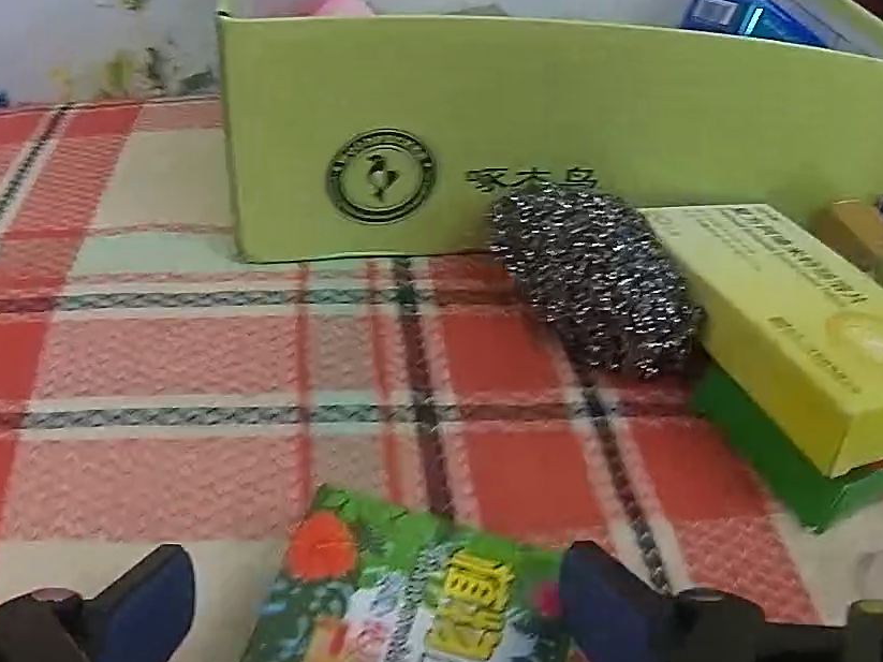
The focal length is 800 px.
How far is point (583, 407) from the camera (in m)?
0.227
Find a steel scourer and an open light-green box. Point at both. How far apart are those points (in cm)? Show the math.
Steel scourer: at (598, 282), depth ≈ 22.3 cm
Open light-green box: at (560, 111), depth ≈ 23.8 cm
Offset in the image plane ≈ 5.7 cm
Depth offset = 23.8 − 22.3 = 1.5 cm
Distance = √(offset in the image plane² + depth offset²) = √(5.7² + 1.5²) = 5.9 cm
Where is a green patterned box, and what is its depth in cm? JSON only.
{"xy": [405, 642], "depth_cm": 14.4}
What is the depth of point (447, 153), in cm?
24.5
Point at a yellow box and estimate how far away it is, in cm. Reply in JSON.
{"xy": [828, 336], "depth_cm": 19.4}
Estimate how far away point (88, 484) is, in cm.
19.8
